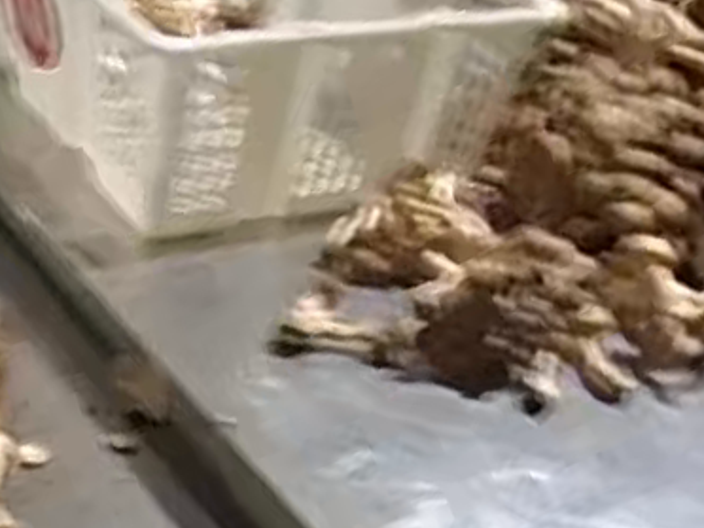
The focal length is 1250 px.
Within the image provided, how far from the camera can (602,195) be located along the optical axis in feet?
3.062

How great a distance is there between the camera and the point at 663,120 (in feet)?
3.109

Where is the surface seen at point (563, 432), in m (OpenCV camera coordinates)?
(0.127, 0.104, 0.796)

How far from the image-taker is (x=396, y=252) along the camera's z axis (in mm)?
891

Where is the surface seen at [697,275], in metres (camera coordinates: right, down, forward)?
(0.251, 0.009, 0.982)

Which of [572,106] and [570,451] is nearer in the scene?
[570,451]

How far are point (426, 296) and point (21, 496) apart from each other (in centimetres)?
29.2

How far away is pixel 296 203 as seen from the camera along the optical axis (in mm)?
940

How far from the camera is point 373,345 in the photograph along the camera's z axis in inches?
32.05

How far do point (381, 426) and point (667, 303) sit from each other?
0.769 ft

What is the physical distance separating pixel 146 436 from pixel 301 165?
27.0cm

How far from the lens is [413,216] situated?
93.5 cm

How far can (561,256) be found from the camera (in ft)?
2.671

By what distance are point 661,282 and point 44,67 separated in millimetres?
486

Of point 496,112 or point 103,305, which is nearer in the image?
point 103,305

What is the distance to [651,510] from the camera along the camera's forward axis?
76.3 cm

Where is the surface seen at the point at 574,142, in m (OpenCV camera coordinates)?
(0.158, -0.087, 0.953)

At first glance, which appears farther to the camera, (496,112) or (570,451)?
(496,112)

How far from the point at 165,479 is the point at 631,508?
0.893 feet

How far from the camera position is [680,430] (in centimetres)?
82.7

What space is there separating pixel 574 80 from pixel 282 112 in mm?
226
